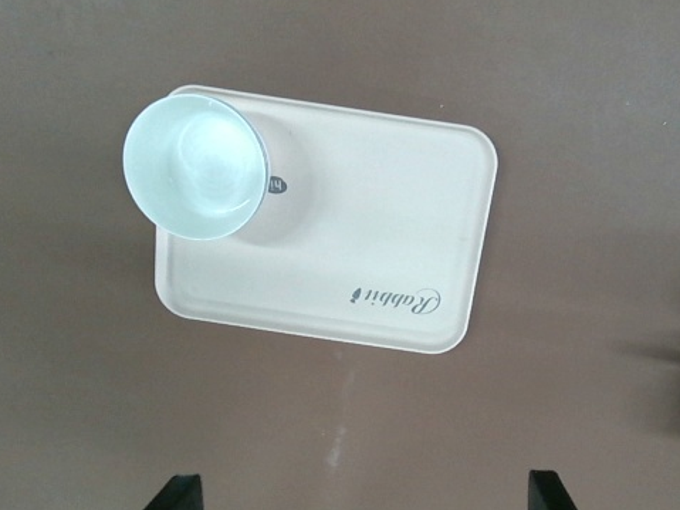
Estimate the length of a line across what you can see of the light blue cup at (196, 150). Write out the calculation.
True size ≈ 12.0 cm
Opposite edges: (196, 94), (196, 239)
Size in pixels = 239 − 94 = 145 px
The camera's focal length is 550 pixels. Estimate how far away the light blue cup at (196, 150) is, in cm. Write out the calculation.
Depth = focal length × true size ÷ size in pixels = 550 × 12.0 ÷ 145 = 45.5 cm
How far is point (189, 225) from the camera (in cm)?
48.5
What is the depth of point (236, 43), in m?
0.48
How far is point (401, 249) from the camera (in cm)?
52.5
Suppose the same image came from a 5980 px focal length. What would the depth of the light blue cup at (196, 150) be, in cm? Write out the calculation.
Depth = focal length × true size ÷ size in pixels = 5980 × 12.0 ÷ 145 = 494.9 cm
